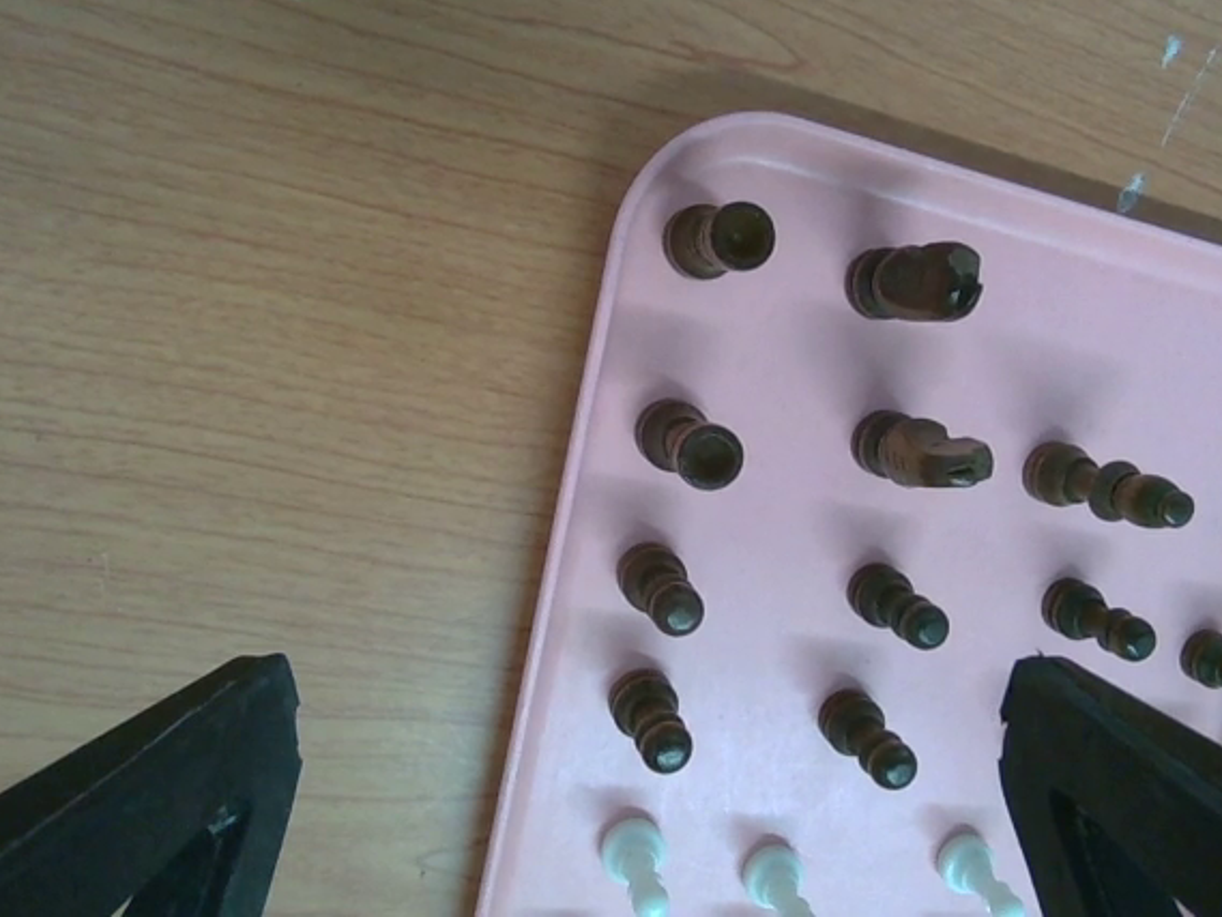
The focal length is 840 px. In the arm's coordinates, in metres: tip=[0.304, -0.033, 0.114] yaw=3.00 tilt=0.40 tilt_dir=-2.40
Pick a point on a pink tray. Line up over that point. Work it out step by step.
Pink tray: at (1171, 353)
Where the gripper would land: (535, 502)
Gap right in the picture ≈ 0.173 m
Gap up in the picture ≈ 0.032 m
Picture right, in the arm's axes = (cos(yaw), sin(yaw)) = (cos(3.00), sin(3.00)) = (-0.990, 0.141)
Picture up, in the arm's axes = (-sin(yaw), cos(yaw)) = (-0.141, -0.990)
Move = gap right × picture right + gap up × picture up = 0.173 × (-0.990, 0.141) + 0.032 × (-0.141, -0.990) = (-0.176, -0.007) m
New position = tip + move = (0.304, -0.033) + (-0.176, -0.007) = (0.128, -0.040) m
Length of the move = √((-0.176)² + (-0.007)²) = 0.176 m
Already lined up (within 0.02 m)? 0.176 ≥ 0.02, so no
